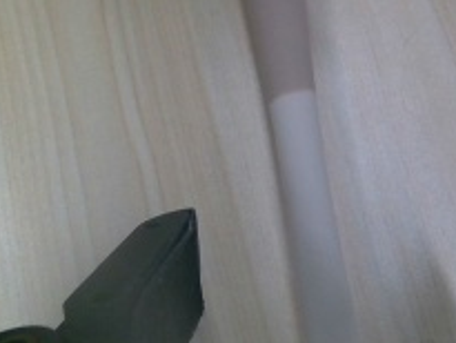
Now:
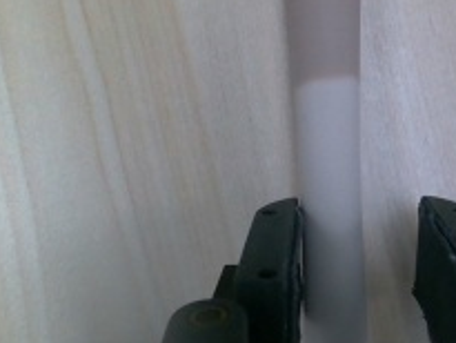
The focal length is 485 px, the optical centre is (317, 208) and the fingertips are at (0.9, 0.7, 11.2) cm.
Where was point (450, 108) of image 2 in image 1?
[423, 166]
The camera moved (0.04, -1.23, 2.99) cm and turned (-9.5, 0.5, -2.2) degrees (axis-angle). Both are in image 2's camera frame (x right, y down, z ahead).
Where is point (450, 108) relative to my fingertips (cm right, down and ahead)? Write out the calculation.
In image 1: (423, 166)
Lens distortion: small
Without the rotation = (423, 166) rotated by (9.5, -0.5, 2.2) degrees = (425, 87)
Parallax in x = 425 - 450 = -25 px
Pixels from centre = 425 - 317 = 108 px
Depth = (focal length * move right - pixels from centre * move ahead) / parallax = (485 * 0.04 - 108 * 2.99) / (-25) = (19.4 - 322.92) / (-25) = -303.52 / (-25) = 12.1 cm
Right of the camera = (x - centre x) * depth / focal length = (450 - 317) * 12.1 / 485 = 3.3 cm
Down from the camera = (y - centre y) * depth / focal length = (108 - 208) * 12.1 / 485 = -2.5 cm
Offset = (right, down, depth) - fingertips = (3.3, -2.5, 12.1) - (0.9, 0.7, 11.2) = (2.4, -3.2, 0.9) cm
Would the fingertips close on that exact spot? no
